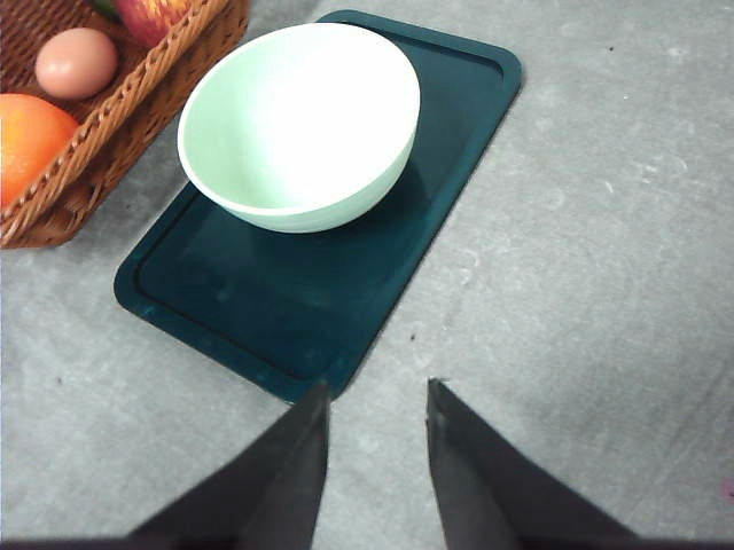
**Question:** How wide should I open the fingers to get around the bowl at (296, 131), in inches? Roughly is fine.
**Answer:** 5

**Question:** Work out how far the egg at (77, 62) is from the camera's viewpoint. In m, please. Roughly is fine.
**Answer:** 0.36

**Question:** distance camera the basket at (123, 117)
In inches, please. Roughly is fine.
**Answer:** 12

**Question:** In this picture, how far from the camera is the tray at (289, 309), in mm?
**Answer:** 294

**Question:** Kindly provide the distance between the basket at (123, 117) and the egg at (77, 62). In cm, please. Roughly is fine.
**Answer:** 9

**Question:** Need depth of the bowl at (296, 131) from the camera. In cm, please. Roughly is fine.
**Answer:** 33

